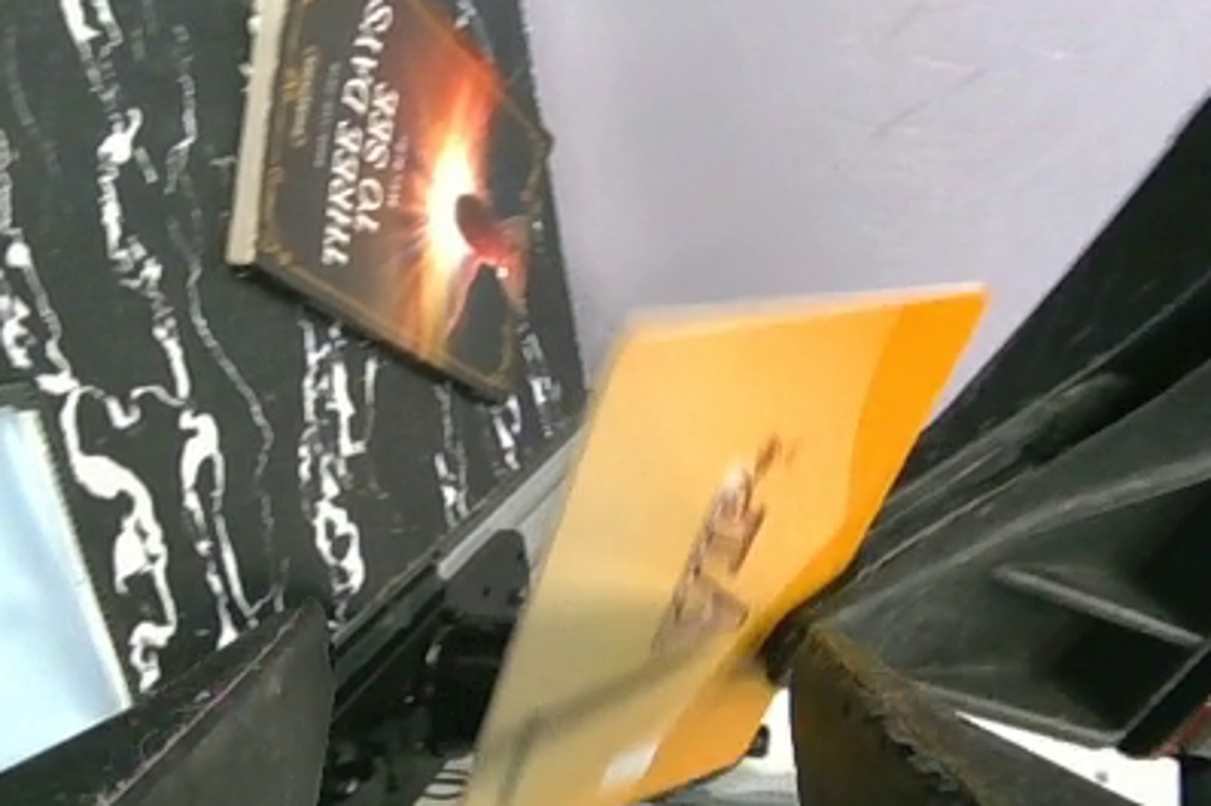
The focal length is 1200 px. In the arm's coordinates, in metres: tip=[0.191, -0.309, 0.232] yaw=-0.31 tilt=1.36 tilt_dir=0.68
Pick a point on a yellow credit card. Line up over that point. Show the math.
Yellow credit card: pixel (750, 433)
Going straight down, the gripper lands at: (554, 646)
Offset right in the image ≈ -0.017 m, after correcting for the viewing angle (in raw pixels, the point is right of the landing spot)
Offset up in the image ≈ 0.023 m
Image right, in the arm's axes = (cos(yaw), sin(yaw)) = (cos(-0.31), sin(-0.31)) = (0.952, -0.305)
Image up, in the arm's axes = (-sin(yaw), cos(yaw)) = (0.305, 0.952)
Move = offset right * image right + offset up * image up = -0.017 * (0.952, -0.305) + 0.023 * (0.305, 0.952) = (-0.009, 0.027) m
New position = tip + move = (0.191, -0.309) + (-0.009, 0.027) = (0.182, -0.282) m
Length of the move = sqrt((-0.009)^2 + 0.027^2) = 0.028 m
Lined up before moving (within 0.02 m)? 0.028 >= 0.02, so no
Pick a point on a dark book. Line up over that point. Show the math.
Dark book: pixel (390, 159)
Going straight down, the gripper lands at: (554, 646)
Offset right in the image ≈ 0.286 m, after correcting for the viewing angle (in raw pixels, the point is left of the landing spot)
Offset up in the image ≈ 0.189 m
Image right, in the arm's axes = (cos(yaw), sin(yaw)) = (cos(-0.31), sin(-0.31)) = (0.952, -0.305)
Image up, in the arm's axes = (-sin(yaw), cos(yaw)) = (0.305, 0.952)
Move = offset right * image right + offset up * image up = 0.286 * (0.952, -0.305) + 0.189 * (0.305, 0.952) = (0.330, 0.093) m
New position = tip + move = (0.191, -0.309) + (0.330, 0.093) = (0.521, -0.216) m
Length of the move = sqrt(0.330^2 + 0.093^2) = 0.343 m
Lined up before moving (within 0.02 m)? 0.343 >= 0.02, so no
